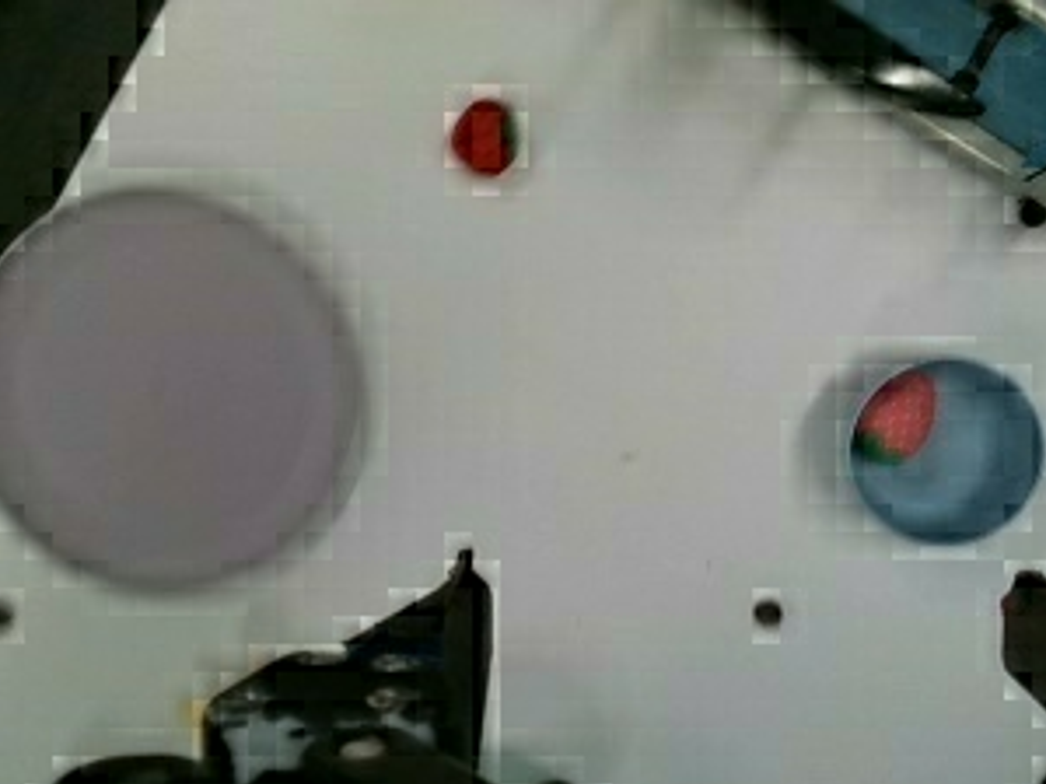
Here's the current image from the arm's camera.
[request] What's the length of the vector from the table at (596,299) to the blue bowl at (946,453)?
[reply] approx 20.8cm
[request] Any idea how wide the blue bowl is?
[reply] Close to 10.0cm.
